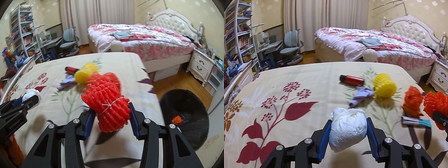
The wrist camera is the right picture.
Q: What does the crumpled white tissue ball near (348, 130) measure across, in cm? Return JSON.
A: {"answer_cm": 3.8}
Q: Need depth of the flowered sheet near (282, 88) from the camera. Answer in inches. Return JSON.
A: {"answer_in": 10.5}
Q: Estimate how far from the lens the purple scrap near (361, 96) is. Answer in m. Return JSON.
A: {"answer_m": 0.216}
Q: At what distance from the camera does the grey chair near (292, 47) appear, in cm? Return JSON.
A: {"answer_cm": 193.8}
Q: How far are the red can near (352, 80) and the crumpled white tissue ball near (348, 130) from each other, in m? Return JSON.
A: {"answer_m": 0.192}
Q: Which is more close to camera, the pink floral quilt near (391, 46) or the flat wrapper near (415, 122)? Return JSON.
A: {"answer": "flat wrapper"}
